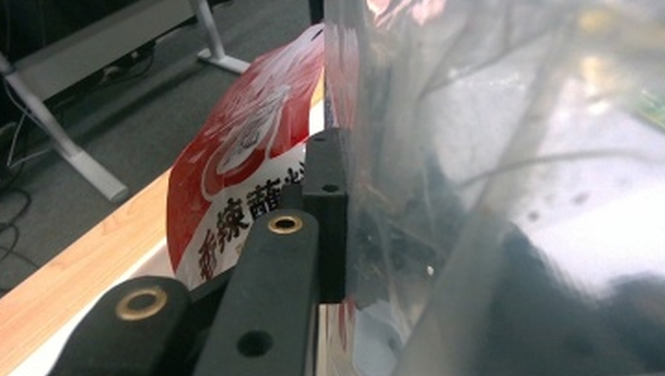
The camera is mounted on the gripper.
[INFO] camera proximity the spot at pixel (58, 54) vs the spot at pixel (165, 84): the spot at pixel (58, 54)
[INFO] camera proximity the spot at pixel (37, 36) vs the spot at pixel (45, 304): the spot at pixel (45, 304)
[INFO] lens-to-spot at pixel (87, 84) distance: 1.84 m
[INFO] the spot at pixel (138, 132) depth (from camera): 1.62 m
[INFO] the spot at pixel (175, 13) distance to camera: 1.71 m
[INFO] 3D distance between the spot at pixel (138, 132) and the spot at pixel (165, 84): 0.35 m
